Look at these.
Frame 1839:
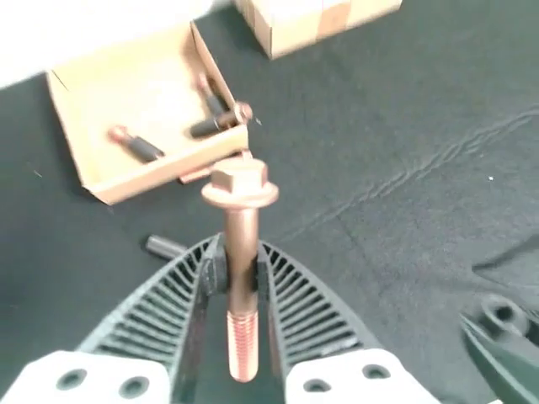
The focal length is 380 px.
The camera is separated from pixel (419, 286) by 35.4 centimetres.
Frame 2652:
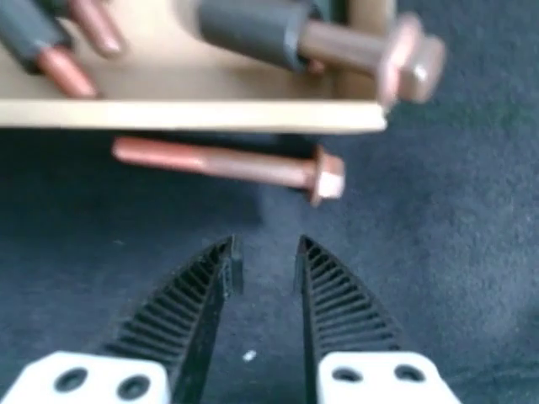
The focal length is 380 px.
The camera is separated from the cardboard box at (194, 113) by 9.0 centimetres.
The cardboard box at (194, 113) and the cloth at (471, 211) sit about 11.1 centimetres from each other.
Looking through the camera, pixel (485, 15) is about 13.6 centimetres away.
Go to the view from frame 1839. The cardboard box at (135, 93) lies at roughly 41.5 centimetres from the camera.
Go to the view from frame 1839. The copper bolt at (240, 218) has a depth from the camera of 11.4 centimetres.
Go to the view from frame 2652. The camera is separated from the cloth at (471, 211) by 14.5 centimetres.
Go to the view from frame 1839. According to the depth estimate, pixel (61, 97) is 37.9 centimetres from the camera.
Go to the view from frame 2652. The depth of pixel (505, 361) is 15.5 centimetres.
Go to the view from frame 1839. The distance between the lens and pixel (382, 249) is 36.5 centimetres.
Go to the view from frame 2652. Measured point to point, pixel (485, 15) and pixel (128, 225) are 14.6 centimetres apart.
